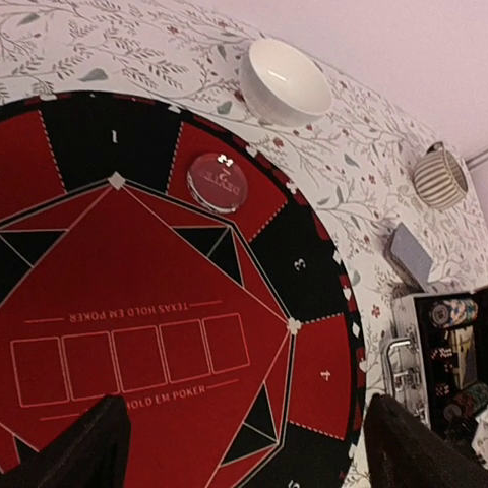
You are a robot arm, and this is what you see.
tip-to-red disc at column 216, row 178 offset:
left by 3.0 cm, up by 0.1 cm and forward by 25.1 cm
